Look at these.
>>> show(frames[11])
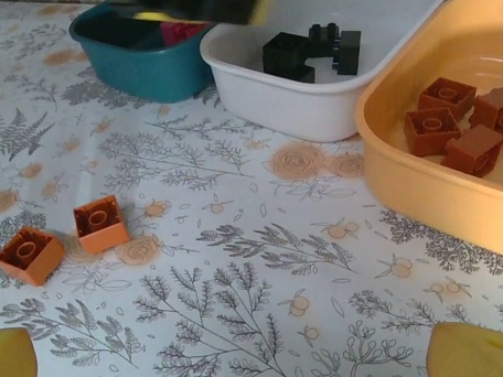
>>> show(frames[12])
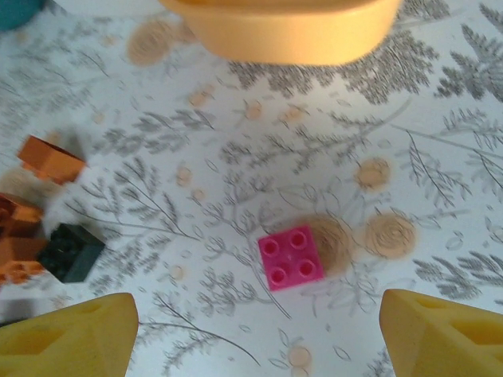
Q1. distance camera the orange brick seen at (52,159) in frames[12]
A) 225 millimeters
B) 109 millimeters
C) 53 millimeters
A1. A

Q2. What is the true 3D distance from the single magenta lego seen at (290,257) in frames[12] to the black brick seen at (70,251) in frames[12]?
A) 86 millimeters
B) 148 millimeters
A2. B

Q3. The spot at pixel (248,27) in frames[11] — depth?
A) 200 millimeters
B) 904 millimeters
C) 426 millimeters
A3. C

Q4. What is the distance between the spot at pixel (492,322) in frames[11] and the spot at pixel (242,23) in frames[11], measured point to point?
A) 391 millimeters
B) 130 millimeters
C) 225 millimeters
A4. C

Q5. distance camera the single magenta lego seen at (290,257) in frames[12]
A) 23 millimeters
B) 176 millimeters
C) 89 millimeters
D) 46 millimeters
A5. B

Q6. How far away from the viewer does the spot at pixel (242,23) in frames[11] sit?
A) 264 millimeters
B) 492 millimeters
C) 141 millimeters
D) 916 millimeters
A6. A

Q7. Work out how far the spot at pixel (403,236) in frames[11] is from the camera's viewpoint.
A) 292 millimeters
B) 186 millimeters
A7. A

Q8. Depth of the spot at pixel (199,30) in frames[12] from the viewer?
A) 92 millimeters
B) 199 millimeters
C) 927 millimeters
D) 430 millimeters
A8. B

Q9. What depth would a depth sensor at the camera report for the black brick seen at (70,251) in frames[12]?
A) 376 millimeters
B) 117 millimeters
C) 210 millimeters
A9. C

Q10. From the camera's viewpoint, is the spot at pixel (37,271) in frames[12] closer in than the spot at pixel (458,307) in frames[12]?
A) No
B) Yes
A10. A

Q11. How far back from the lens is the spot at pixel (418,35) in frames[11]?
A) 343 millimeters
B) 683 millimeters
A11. A

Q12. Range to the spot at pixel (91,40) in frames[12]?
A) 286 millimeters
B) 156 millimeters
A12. A

